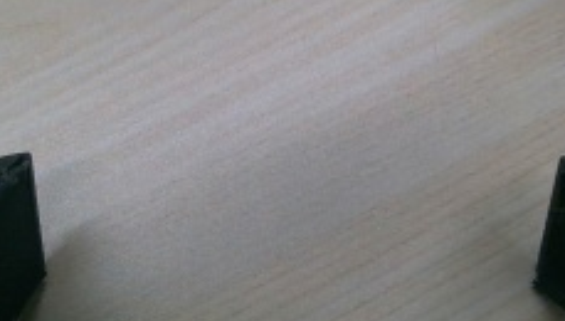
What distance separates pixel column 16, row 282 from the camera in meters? 0.078 meters
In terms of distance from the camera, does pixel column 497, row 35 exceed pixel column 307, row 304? Yes
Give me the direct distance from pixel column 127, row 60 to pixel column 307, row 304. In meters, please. 0.066 meters
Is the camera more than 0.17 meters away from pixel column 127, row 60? No
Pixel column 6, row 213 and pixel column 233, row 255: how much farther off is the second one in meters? 0.028 meters
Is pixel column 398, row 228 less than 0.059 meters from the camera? No
